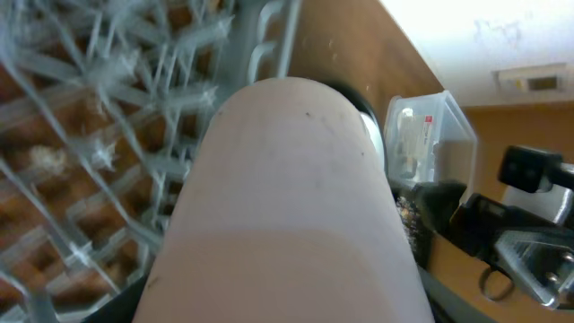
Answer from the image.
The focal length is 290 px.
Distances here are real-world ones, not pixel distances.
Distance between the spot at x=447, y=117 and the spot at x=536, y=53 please Straight-line distance, the spot at x=447, y=117 to the spot at x=536, y=53: 10.1 inches.
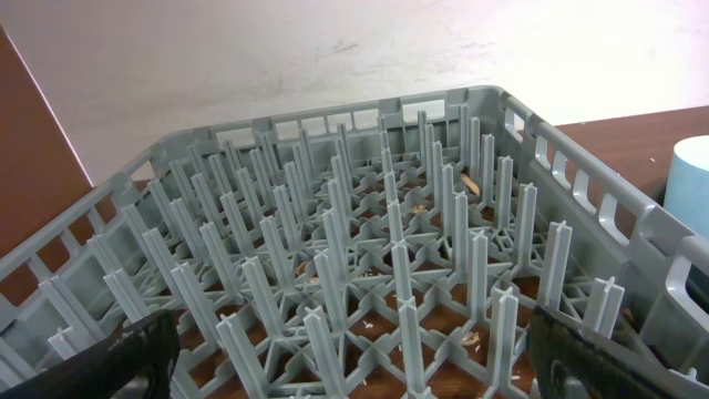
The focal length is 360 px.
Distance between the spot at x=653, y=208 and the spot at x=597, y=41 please Straight-line distance, the spot at x=653, y=208 to the spot at x=597, y=41: 16.7 inches.
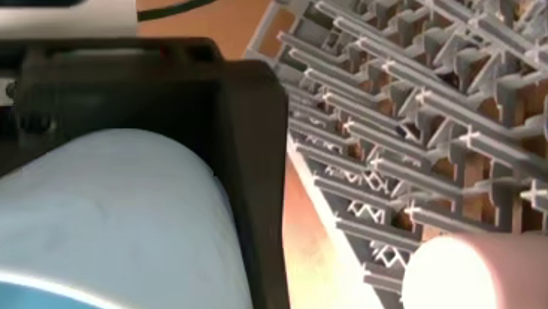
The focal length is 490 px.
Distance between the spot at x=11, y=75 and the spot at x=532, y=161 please Straight-line distance, the spot at x=11, y=75 to the spot at x=532, y=161: 11.5 inches.
